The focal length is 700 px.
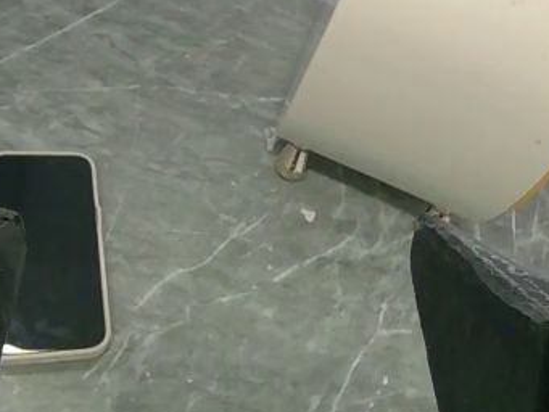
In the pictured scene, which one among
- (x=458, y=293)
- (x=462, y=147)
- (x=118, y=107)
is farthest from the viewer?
(x=118, y=107)

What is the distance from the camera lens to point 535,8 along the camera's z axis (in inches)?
15.53

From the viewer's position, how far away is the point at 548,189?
66.0cm

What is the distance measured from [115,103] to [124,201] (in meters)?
0.09

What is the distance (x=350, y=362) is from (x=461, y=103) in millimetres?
192

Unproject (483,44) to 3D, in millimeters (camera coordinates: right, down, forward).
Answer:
(121, -94, 401)

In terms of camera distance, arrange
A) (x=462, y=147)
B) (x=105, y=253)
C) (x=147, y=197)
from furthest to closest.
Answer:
1. (x=147, y=197)
2. (x=105, y=253)
3. (x=462, y=147)

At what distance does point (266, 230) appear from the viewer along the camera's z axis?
1.733ft

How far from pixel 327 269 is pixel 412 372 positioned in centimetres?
9.3

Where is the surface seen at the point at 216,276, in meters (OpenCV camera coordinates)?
(-0.041, 0.048, 0.493)

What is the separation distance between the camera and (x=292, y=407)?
0.46 meters

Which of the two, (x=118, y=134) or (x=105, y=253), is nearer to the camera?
(x=105, y=253)

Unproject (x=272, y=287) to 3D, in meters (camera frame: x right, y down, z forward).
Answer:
(-0.002, 0.057, 0.503)

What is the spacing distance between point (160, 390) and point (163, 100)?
239 mm

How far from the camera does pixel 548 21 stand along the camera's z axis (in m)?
0.40

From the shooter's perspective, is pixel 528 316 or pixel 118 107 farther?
pixel 118 107

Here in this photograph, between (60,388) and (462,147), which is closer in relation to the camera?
(60,388)

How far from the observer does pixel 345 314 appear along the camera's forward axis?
0.51 metres

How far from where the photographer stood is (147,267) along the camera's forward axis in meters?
0.48

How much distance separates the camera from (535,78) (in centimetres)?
40.6

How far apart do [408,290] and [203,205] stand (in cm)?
16.8

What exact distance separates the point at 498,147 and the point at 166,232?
232 mm

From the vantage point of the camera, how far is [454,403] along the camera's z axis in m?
0.12
